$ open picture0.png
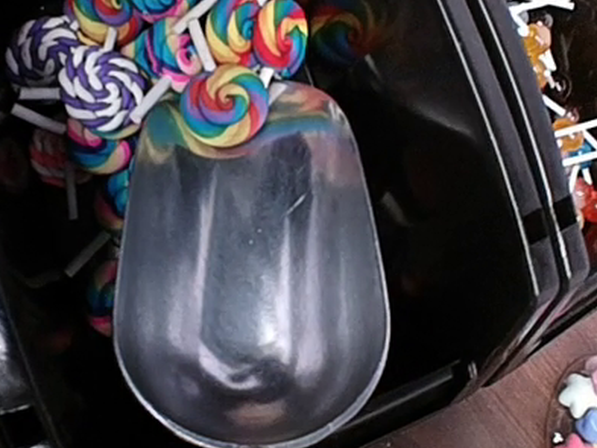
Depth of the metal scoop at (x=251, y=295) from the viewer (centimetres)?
11.7
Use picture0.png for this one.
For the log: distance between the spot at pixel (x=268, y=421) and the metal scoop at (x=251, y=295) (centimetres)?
3.0
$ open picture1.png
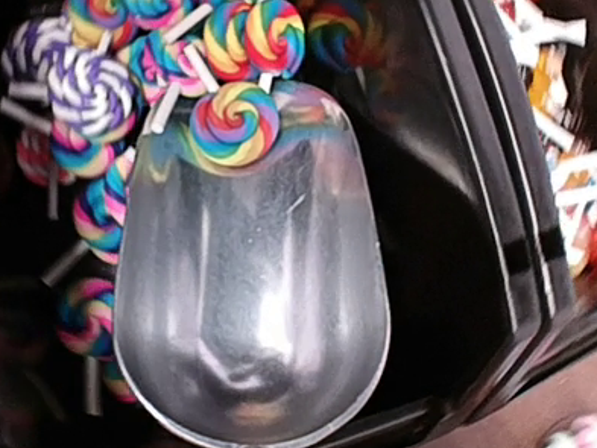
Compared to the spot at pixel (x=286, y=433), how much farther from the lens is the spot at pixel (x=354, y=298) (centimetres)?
2.0
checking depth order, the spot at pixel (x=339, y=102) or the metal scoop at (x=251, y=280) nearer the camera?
metal scoop at (x=251, y=280)
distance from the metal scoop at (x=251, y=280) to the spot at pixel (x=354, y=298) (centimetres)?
2.4
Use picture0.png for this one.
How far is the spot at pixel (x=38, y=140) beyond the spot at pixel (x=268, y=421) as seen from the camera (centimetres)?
4.0
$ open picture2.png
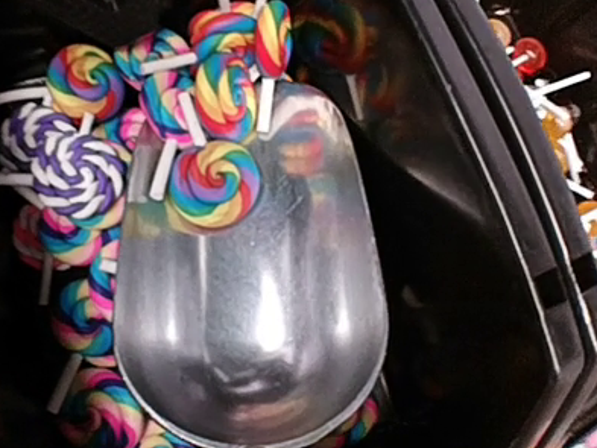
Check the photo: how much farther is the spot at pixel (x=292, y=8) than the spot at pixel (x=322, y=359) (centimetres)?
4.1
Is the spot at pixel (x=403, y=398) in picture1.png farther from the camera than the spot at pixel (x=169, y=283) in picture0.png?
Yes
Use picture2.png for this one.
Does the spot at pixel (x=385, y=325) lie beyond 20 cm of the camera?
No
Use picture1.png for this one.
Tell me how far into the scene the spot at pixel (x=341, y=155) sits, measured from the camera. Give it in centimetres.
13.4
